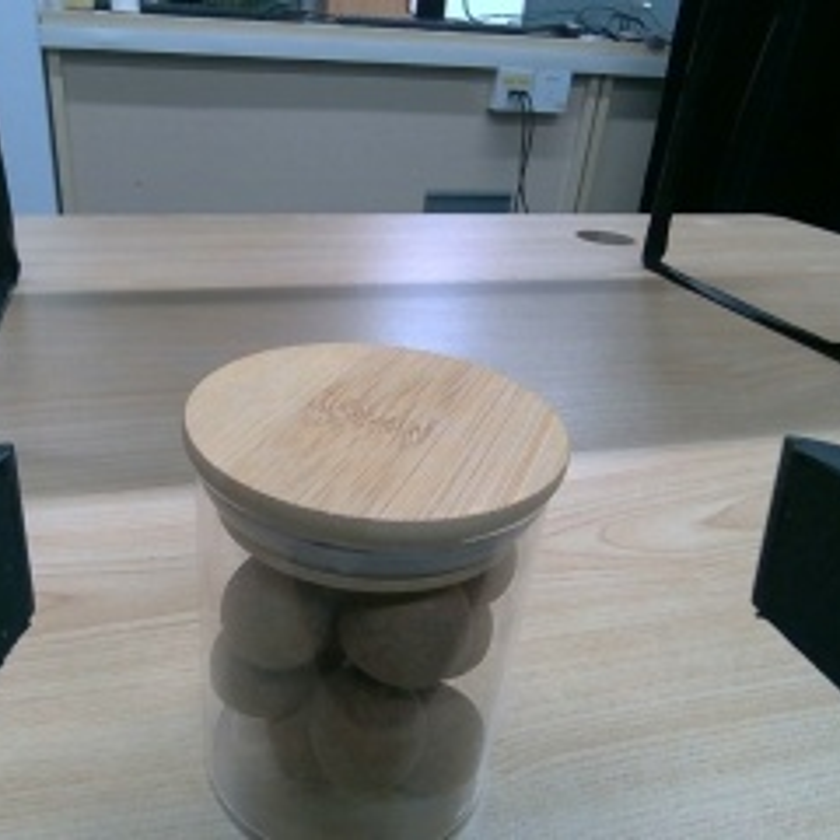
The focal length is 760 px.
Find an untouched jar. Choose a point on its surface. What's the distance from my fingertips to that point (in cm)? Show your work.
Where the fingertips would meet: at (376, 471), depth ≈ 11.4 cm
Untouched jar: at (379, 460), depth ≈ 12.9 cm
Forward = object depth − fingertip depth = 12.9 − 11.4 = 1.5 cm
Right of the fingertips ≈ 0.2 cm
Down from the fingertips ≈ -0.1 cm
Straight-line distance = √(forward² + right² + down²) = √(1.5² + 0.2² + (-0.1)²) = 1.5 cm
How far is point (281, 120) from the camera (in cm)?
163.9
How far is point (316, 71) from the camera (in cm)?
160.6
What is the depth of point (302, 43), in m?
1.552
